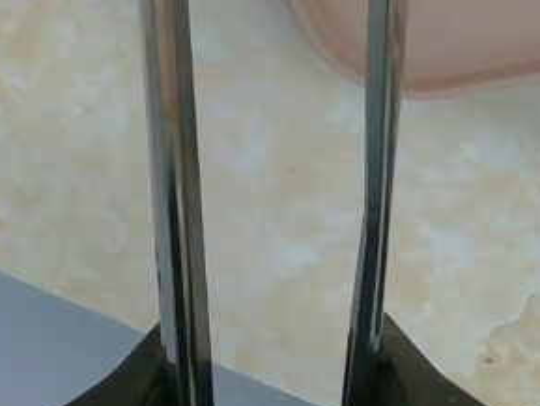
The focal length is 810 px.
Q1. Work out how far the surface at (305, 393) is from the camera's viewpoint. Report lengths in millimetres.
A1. 386 mm or so.

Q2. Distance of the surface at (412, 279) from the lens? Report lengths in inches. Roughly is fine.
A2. The camera is 12 in from the surface at (412, 279).

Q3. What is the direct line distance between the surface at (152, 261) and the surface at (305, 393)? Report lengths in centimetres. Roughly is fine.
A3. That's roughly 10 cm.

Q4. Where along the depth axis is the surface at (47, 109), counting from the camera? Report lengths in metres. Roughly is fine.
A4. 0.31 m.

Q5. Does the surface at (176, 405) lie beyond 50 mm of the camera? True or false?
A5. True.

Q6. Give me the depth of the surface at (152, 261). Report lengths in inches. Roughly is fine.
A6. Maybe 14 in.

